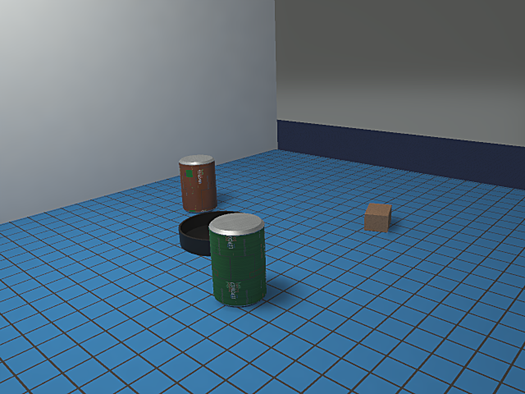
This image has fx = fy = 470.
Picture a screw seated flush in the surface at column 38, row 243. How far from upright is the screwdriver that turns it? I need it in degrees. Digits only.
0

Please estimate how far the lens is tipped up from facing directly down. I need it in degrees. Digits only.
72

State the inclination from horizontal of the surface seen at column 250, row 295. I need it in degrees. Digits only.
90

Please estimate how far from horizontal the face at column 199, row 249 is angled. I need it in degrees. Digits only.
89

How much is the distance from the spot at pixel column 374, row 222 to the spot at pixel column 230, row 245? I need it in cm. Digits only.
35.6

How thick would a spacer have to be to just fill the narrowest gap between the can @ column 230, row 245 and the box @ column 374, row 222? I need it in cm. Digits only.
27.3

